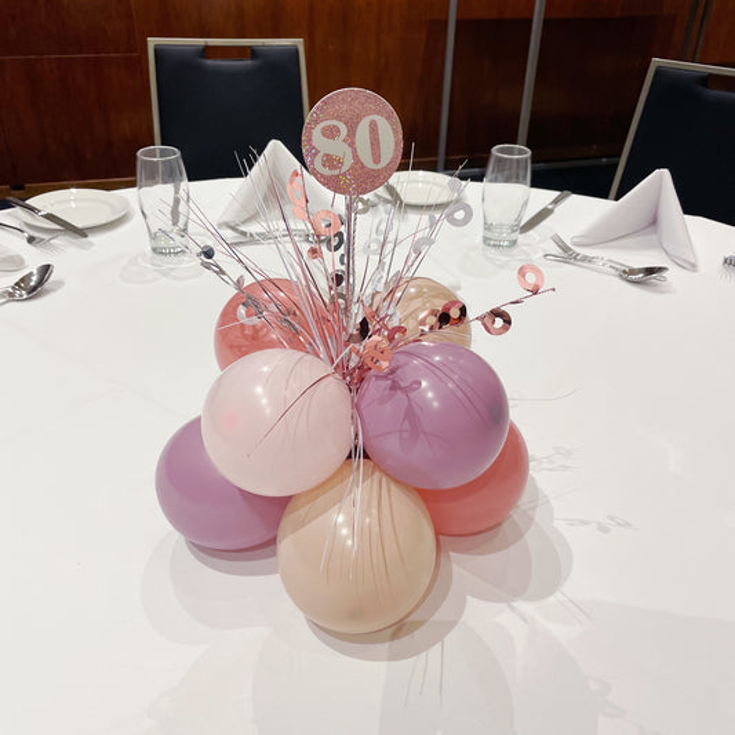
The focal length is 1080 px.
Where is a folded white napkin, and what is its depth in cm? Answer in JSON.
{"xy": [646, 215], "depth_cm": 151.8}
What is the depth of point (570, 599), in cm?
94.2
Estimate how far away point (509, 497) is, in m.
0.975
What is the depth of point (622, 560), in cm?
97.7
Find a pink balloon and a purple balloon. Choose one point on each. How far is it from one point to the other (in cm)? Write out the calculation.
Pink balloon: pixel (277, 422), depth ≈ 88.2 cm
Purple balloon: pixel (433, 415), depth ≈ 89.6 cm
Difference in the image plane ≈ 12.8 cm
Depth difference = 89.6 - 88.2 = 1.4 cm
Straight-line distance = √(difference in the image plane² + depth difference²) = √(12.8² + 1.4²) = 12.9 cm
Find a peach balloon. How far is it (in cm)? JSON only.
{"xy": [361, 560], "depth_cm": 88.3}
